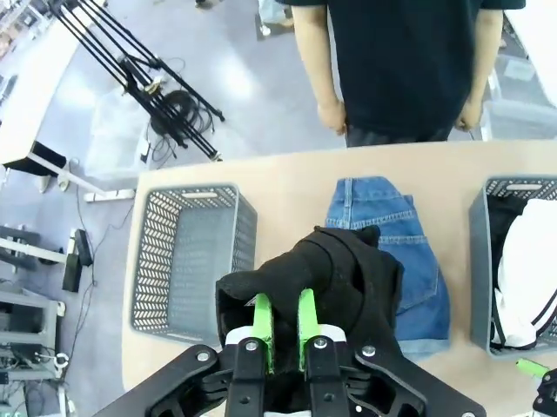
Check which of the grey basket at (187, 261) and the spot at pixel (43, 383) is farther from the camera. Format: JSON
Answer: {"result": "spot at pixel (43, 383)"}
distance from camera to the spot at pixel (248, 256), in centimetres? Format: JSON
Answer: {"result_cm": 61.8}
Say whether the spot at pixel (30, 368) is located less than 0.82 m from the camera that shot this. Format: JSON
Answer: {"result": false}
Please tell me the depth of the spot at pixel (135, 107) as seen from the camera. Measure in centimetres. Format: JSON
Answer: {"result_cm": 204.6}
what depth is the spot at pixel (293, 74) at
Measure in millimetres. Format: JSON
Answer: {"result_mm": 1851}
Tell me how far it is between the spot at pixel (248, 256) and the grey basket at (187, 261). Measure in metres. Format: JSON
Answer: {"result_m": 0.169}
